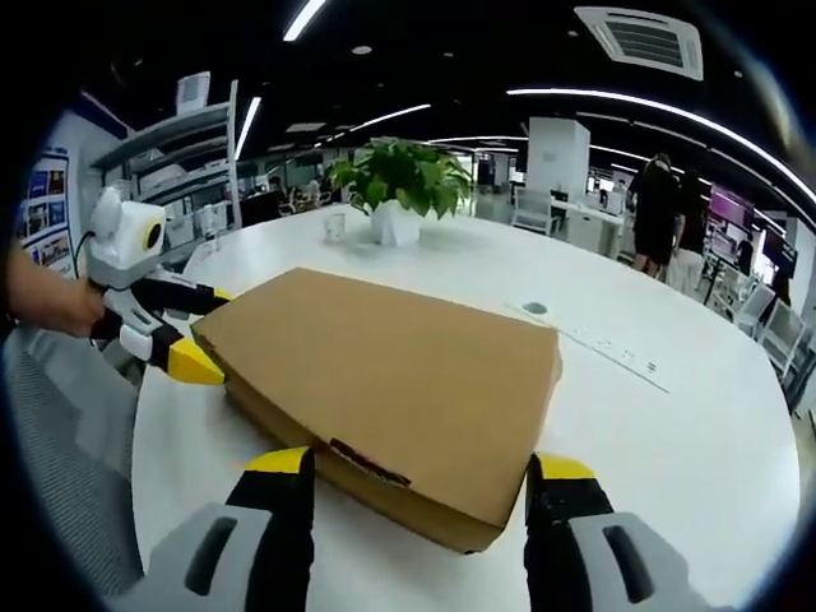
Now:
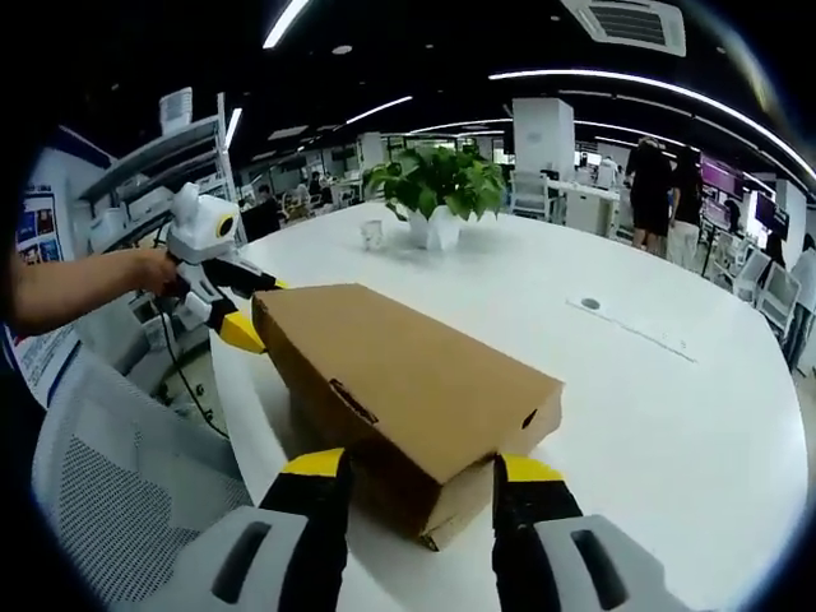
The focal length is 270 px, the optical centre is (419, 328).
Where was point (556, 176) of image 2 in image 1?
[565, 197]
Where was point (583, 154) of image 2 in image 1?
[596, 180]
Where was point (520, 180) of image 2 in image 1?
[527, 197]
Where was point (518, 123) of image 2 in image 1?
[533, 141]
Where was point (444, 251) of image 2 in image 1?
[398, 247]
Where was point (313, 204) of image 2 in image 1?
[321, 201]
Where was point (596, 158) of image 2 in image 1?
[609, 185]
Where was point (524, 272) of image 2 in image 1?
[471, 271]
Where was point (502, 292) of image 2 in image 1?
[432, 288]
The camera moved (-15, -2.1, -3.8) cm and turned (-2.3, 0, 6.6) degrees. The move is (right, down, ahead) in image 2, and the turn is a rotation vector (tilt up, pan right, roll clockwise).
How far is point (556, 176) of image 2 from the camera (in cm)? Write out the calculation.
Same point in image 1: (565, 197)
Lens distortion: too large to triangulate
Depth ≈ 405.2 cm
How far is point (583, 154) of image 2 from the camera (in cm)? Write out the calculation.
Same point in image 1: (596, 180)
Lens distortion: too large to triangulate
Depth ≈ 429.2 cm
